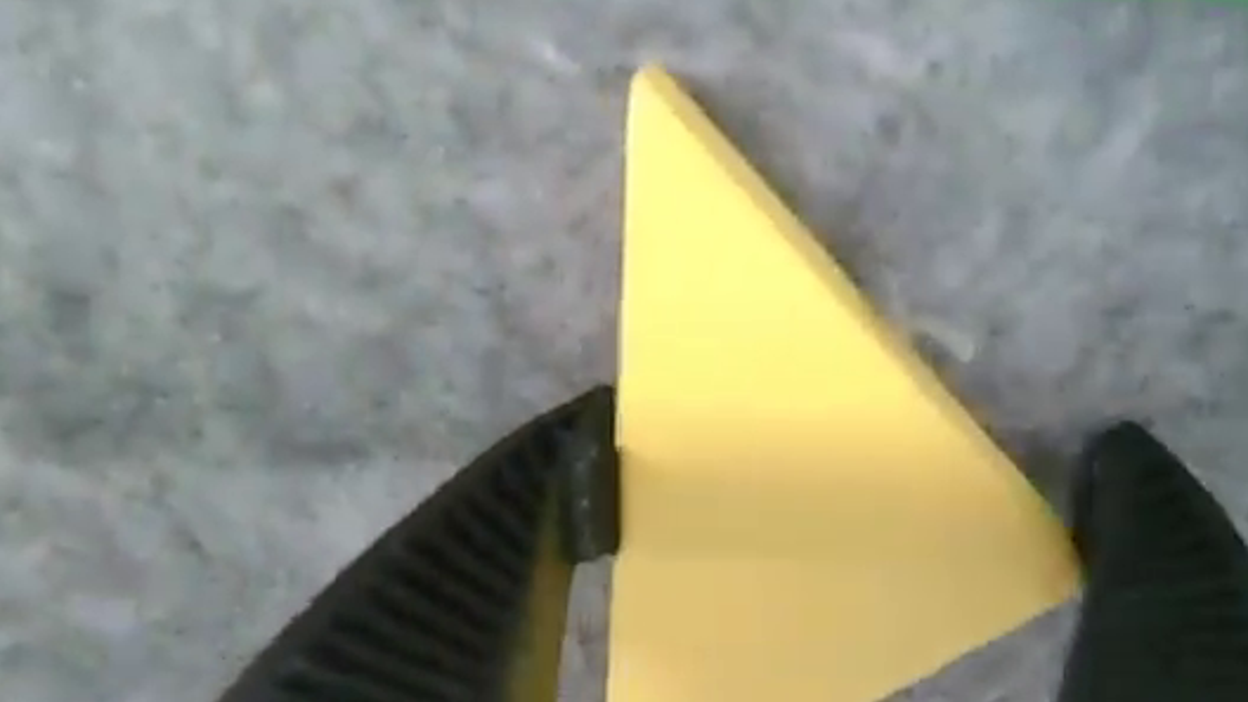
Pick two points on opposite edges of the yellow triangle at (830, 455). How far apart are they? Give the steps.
True size ≈ 3.9 cm
Edge pixels: (623, 448), (1008, 462)
Size in pixels = sqrt((1008 - 623)^2 + (462 - 448)^2) = 385 px
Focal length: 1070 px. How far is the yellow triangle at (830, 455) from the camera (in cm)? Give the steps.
Distance = focal length * true size / size in pixels = 1070 * 3.9 / 385 = 10.8 cm
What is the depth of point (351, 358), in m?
0.11
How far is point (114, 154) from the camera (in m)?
0.10
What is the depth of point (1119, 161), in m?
0.10
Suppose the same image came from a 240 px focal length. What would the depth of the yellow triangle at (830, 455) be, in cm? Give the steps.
Distance = focal length * true size / size in pixels = 240 * 3.9 / 385 = 2.4 cm
